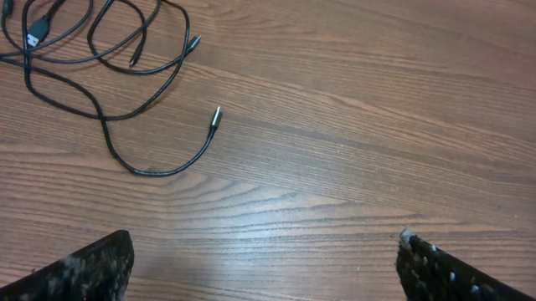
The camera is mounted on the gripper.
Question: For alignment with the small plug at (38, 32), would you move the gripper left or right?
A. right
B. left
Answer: B. left

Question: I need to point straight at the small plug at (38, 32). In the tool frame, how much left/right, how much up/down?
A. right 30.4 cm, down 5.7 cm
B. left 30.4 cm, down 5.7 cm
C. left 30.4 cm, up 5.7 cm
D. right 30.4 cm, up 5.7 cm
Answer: C. left 30.4 cm, up 5.7 cm

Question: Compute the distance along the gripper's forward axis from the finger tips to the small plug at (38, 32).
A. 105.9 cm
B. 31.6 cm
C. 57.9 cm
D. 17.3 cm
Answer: B. 31.6 cm

